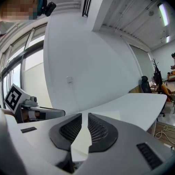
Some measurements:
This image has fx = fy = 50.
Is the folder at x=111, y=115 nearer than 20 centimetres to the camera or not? No.
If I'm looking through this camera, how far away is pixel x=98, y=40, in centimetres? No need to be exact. Approximately 91 centimetres.
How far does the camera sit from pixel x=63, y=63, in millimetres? Approximately 728 millimetres.
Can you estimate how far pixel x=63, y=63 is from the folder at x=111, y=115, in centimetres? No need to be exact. Approximately 90 centimetres.
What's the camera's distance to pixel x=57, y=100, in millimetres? Approximately 670 millimetres.
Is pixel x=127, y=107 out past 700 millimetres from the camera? No.
